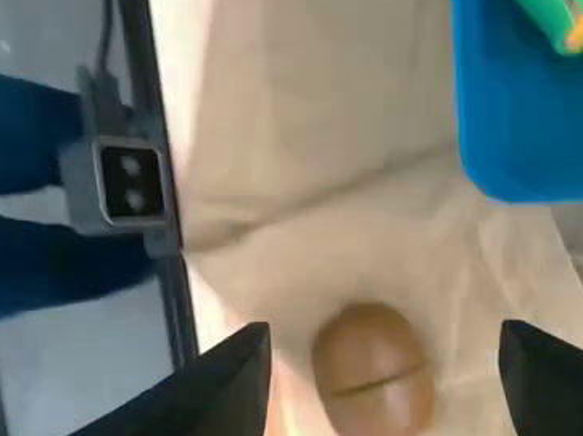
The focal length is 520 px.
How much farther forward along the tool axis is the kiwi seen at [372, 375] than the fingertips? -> 9.5 cm.
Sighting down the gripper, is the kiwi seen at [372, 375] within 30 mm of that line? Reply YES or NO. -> NO.
